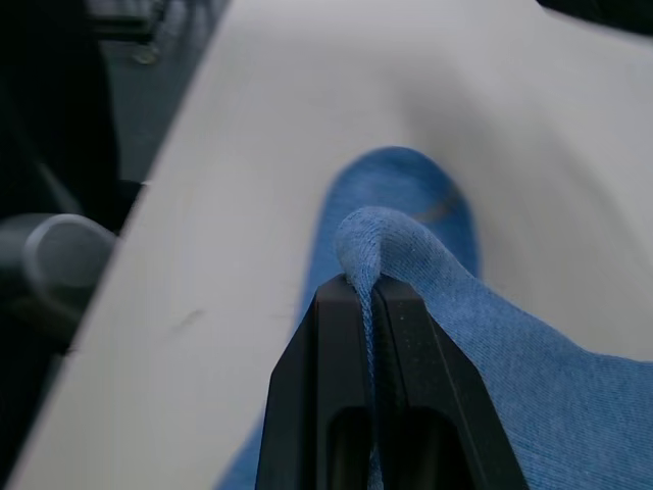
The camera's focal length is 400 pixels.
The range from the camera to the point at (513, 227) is 20.7 centimetres.
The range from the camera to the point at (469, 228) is 19.7 centimetres.
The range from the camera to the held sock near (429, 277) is 12.0 centimetres.
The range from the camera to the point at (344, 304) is 7.5 centimetres.
